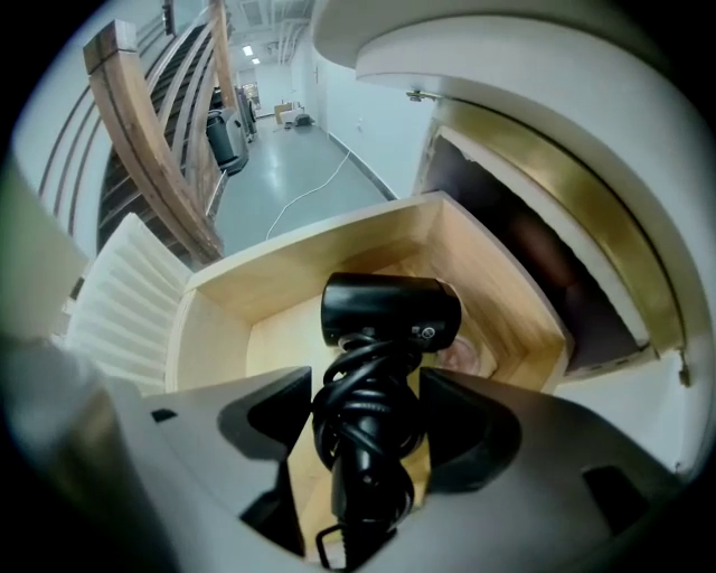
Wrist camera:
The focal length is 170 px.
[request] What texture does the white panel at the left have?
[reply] It has raised, parallel ridges.
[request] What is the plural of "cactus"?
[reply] Cacti or cactuses
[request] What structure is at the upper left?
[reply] A staircase with a wooden post
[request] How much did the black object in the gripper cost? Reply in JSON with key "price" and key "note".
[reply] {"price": null, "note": "The photo doesn't show what it cost."}
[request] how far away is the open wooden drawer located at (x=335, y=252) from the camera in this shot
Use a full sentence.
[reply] The range from the camera to the open wooden drawer located at (x=335, y=252) is 171 millimetres.
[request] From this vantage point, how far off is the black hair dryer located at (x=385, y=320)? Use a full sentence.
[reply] The depth of the black hair dryer located at (x=385, y=320) is 127 millimetres.
